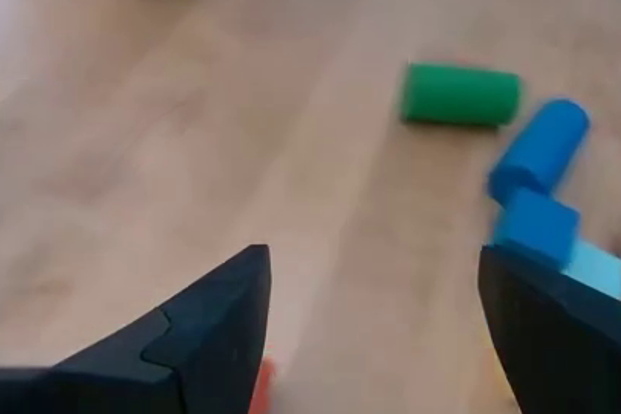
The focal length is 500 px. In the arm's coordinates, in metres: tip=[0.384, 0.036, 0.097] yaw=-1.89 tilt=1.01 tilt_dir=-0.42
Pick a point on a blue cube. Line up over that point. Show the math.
Blue cube: pixel (539, 222)
Spot straight below the gripper: (314, 399)
Gap right in the image ≈ 0.093 m
Gap up in the image ≈ 0.066 m
Image right, in the arm's axes = (cos(yaw), sin(yaw)) = (cos(-1.89), sin(-1.89)) = (-0.314, -0.949)
Image up, in the arm's axes = (-sin(yaw), cos(yaw)) = (0.949, -0.314)
Move = gap right · image right + gap up · image up = 0.093 · (-0.314, -0.949) + 0.066 · (0.949, -0.314) = (0.033, -0.109) m
New position = tip + move = (0.384, 0.036) + (0.033, -0.109) = (0.417, -0.073) m
Distance to move = √(0.033² + (-0.109)²) = 0.114 m
Already lined up (within 0.02 m)? 0.114 ≥ 0.02, so no
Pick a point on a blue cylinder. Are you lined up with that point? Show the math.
Blue cylinder: pixel (534, 161)
Spot straight below the gripper: (314, 399)
Gap right in the image ≈ 0.100 m
Gap up in the image ≈ 0.102 m
Image right, in the arm's axes = (cos(yaw), sin(yaw)) = (cos(-1.89), sin(-1.89)) = (-0.314, -0.949)
Image up, in the arm's axes = (-sin(yaw), cos(yaw)) = (0.949, -0.314)
Move = gap right · image right + gap up · image up = 0.100 · (-0.314, -0.949) + 0.102 · (0.949, -0.314) = (0.065, -0.127) m
New position = tip + move = (0.384, 0.036) + (0.065, -0.127) = (0.449, -0.091) m
Distance to move = √(0.065² + (-0.127)²) = 0.143 m
Lined up (within 0.02 m)? 0.143 ≥ 0.02, so no
